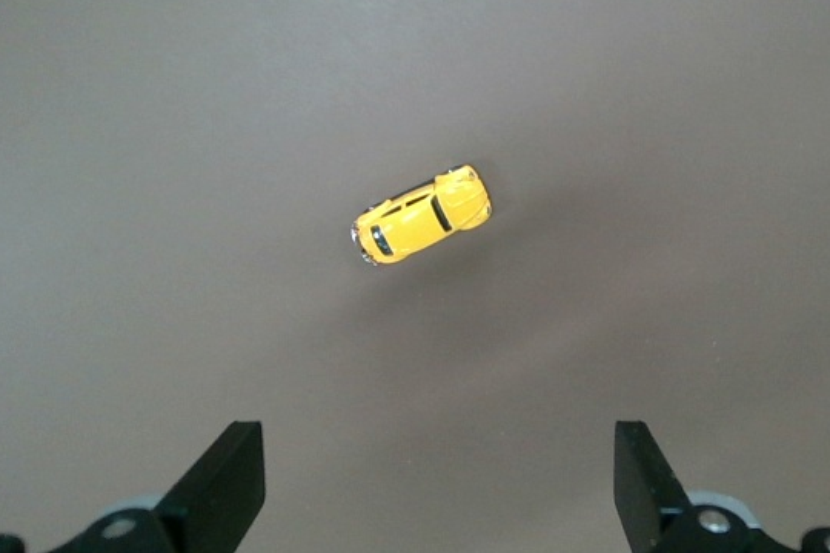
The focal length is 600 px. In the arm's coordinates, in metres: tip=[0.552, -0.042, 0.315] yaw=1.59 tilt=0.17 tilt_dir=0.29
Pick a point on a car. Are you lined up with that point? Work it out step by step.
Car: at (421, 215)
Where the gripper would land: (445, 190)
Error right in the image ≈ -0.018 m
Error up in the image ≈ -0.017 m
Image right, in the arm's axes = (cos(yaw), sin(yaw)) = (cos(1.59), sin(1.59)) = (-0.019, 1.000)
Image up, in the arm's axes = (-sin(yaw), cos(yaw)) = (-1.000, -0.019)
Move = error right × image right + error up × image up = -0.018 × (-0.019, 1.000) + (-0.017) × (-1.000, -0.019) = (0.017, -0.018) m
Goal = tip + move = (0.552, -0.042) + (0.017, -0.018) = (0.569, -0.060) m
Length of the move = √(0.017² + (-0.018)²) = 0.025 m
Lined up (within 0.02 m)? 0.025 ≥ 0.02, so no
